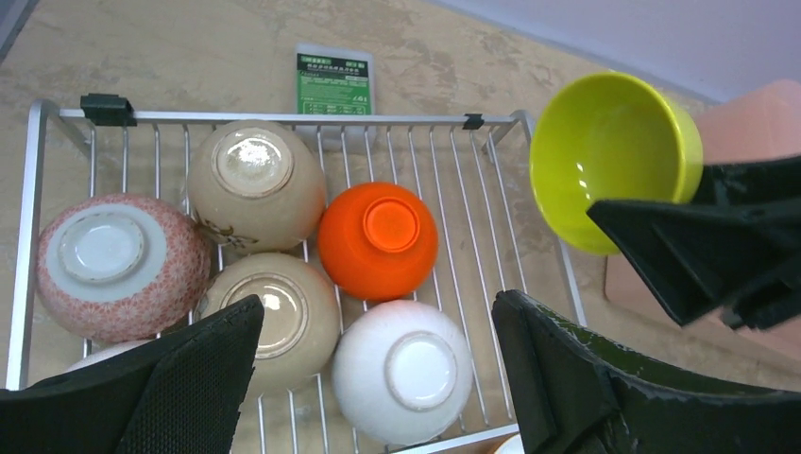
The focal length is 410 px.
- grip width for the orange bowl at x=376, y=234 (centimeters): 10.3
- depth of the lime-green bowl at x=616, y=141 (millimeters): 270
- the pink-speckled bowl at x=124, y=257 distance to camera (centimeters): 26.3
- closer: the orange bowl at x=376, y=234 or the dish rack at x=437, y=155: orange bowl
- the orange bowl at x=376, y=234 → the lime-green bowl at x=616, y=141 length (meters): 0.183
